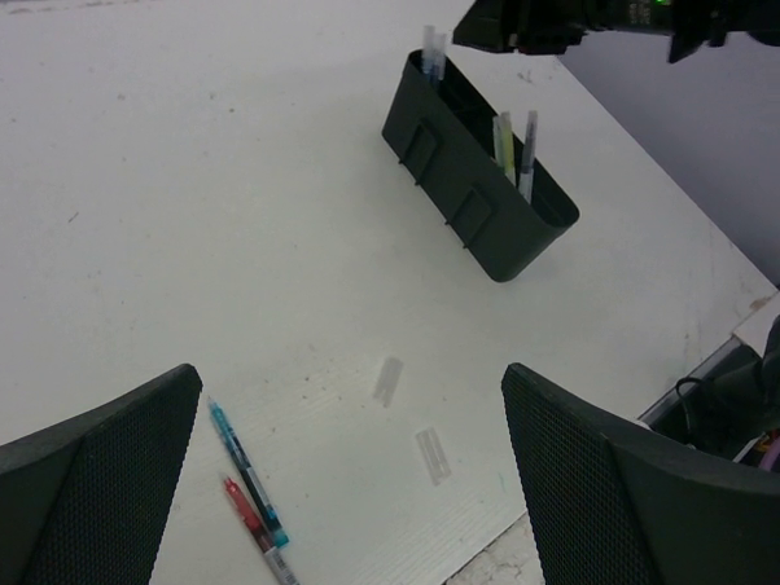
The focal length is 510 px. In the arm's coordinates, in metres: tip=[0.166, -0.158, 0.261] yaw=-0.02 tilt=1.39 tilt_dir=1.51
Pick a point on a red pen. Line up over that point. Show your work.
Red pen: pixel (249, 517)
Spot straight below the gripper: (268, 524)
Gap right in the picture ≈ -0.014 m
Gap up in the picture ≈ 0.005 m
Picture right, in the arm's axes = (cos(yaw), sin(yaw)) = (cos(-0.02), sin(-0.02)) = (1.000, -0.020)
Picture up, in the arm's axes = (-sin(yaw), cos(yaw)) = (0.020, 1.000)
Move = gap right × picture right + gap up × picture up = -0.014 × (1.000, -0.020) + 0.005 × (0.020, 1.000) = (-0.014, 0.005) m
Goal = tip + move = (0.166, -0.158) + (-0.014, 0.005) = (0.152, -0.153) m
Length of the move = √((-0.014)² + 0.005²) = 0.015 m
Lined up before moving (within 0.02 m)? 0.015 < 0.02, so yes
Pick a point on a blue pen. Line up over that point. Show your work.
Blue pen: pixel (228, 436)
Spot straight below the gripper: (268, 524)
Gap right in the picture ≈ -0.035 m
Gap up in the picture ≈ 0.060 m
Picture right, in the arm's axes = (cos(yaw), sin(yaw)) = (cos(-0.02), sin(-0.02)) = (1.000, -0.020)
Picture up, in the arm's axes = (-sin(yaw), cos(yaw)) = (0.020, 1.000)
Move = gap right × picture right + gap up × picture up = -0.035 × (1.000, -0.020) + 0.060 × (0.020, 1.000) = (-0.034, 0.061) m
Goal = tip + move = (0.166, -0.158) + (-0.034, 0.061) = (0.132, -0.097) m
Length of the move = √((-0.034)² + 0.061²) = 0.070 m
Lined up before moving (within 0.02 m)? 0.070 ≥ 0.02, so no
